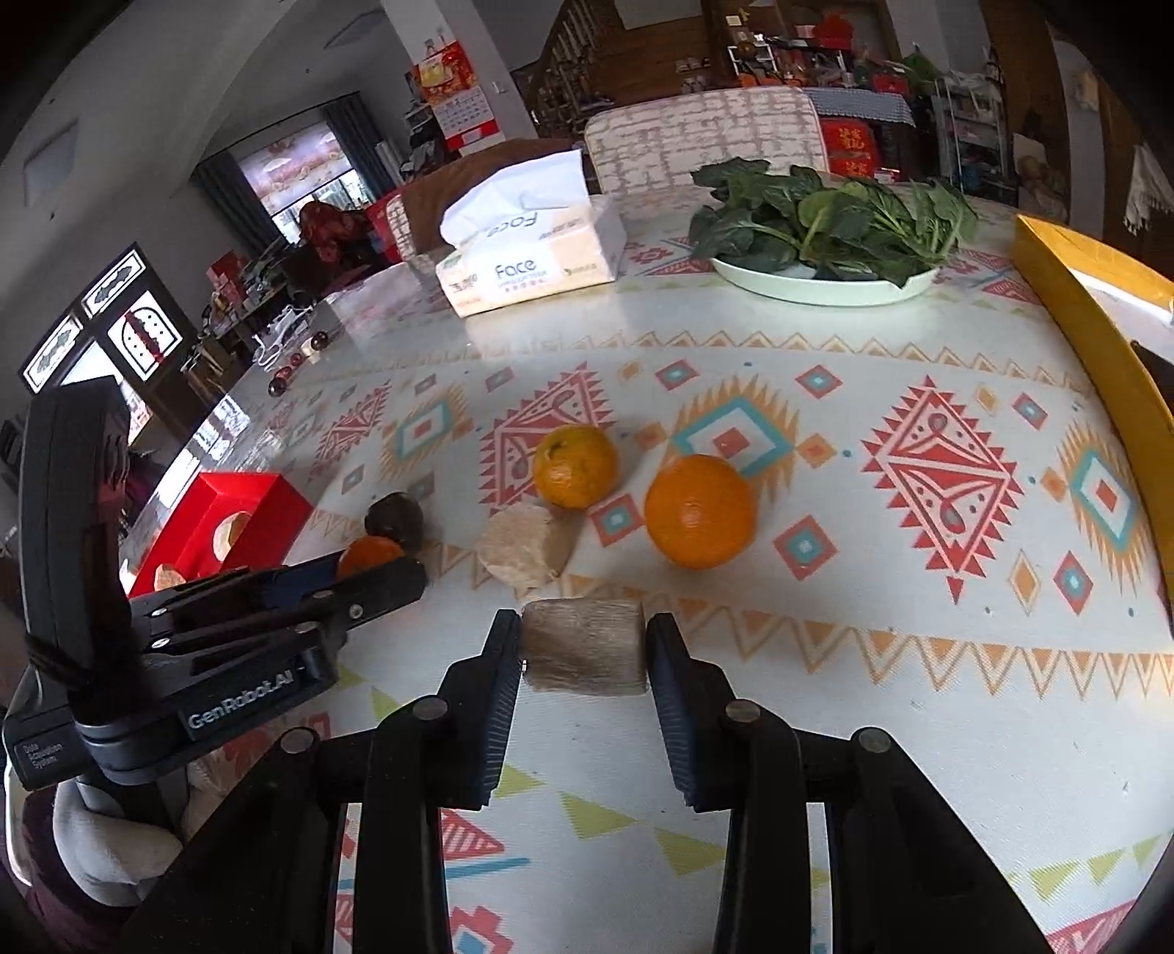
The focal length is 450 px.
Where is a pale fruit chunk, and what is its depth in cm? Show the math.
Pixel: (527, 541)
Edge pixels: (486, 525), (565, 563)
Apparent span = √((565 − 486)² + (563 − 525)²) = 88 px
Actual span ≈ 3.3 cm
Distance = focal length × actual span ÷ apparent span = 450 × 3.3 ÷ 88 = 16.9 cm
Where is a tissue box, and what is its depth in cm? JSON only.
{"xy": [544, 253], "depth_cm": 28.9}
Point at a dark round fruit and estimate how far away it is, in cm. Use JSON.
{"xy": [397, 518], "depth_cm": 19.2}
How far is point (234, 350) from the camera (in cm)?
324.9
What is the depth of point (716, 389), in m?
0.197
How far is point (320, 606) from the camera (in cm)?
12.5
